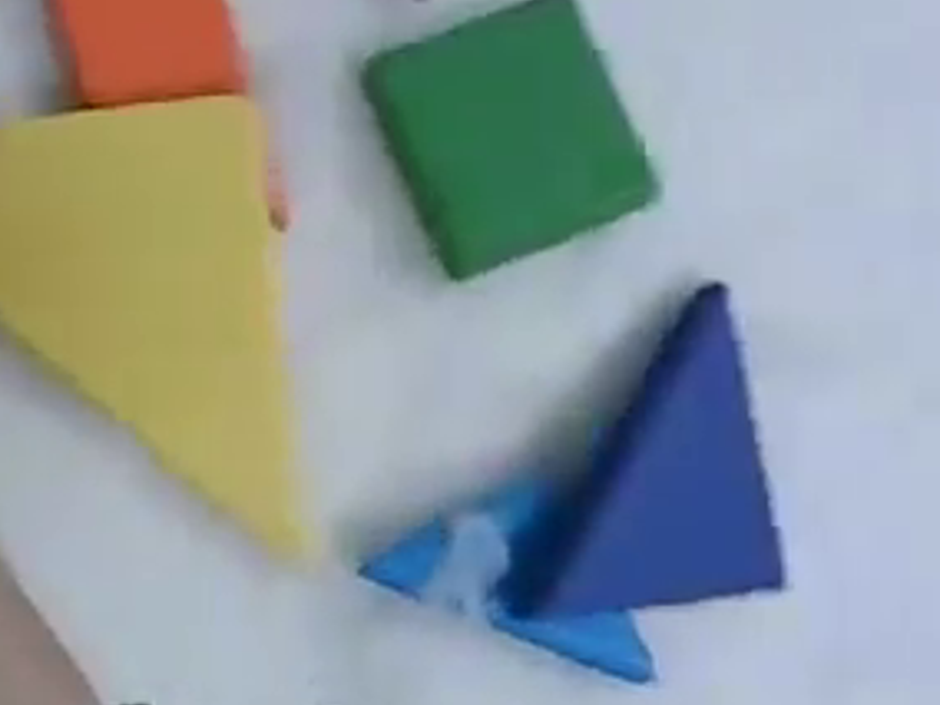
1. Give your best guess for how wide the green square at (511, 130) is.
About 3.5 cm
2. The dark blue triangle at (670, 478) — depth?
About 21.9 cm
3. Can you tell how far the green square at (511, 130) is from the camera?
About 22.5 cm
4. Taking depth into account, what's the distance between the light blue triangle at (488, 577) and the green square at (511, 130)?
About 6.7 cm
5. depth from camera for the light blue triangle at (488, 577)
About 22.4 cm
